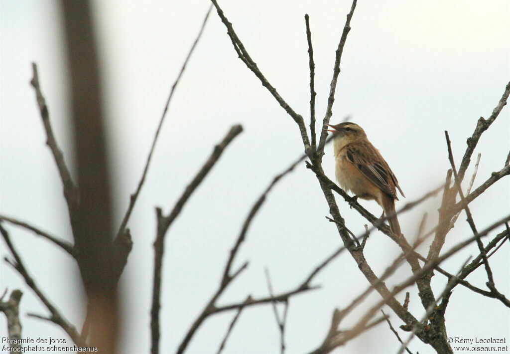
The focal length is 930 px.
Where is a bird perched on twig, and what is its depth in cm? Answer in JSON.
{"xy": [364, 170], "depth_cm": 83.3}
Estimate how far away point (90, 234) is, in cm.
36.9
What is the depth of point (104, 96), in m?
0.36
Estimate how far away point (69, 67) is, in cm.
36.4
